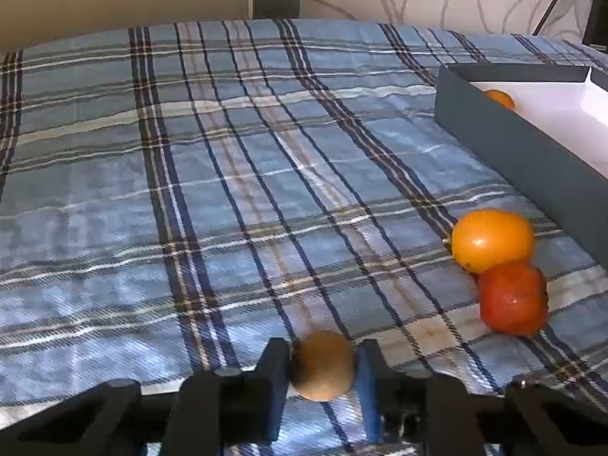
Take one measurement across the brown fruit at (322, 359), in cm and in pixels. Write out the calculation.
Real size ≈ 2.4 cm
Endpoints: (322, 329), (322, 401)
Apparent size = 401 − 329 = 72 px
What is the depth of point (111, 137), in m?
0.29
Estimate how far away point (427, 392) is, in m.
0.10
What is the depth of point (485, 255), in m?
0.20
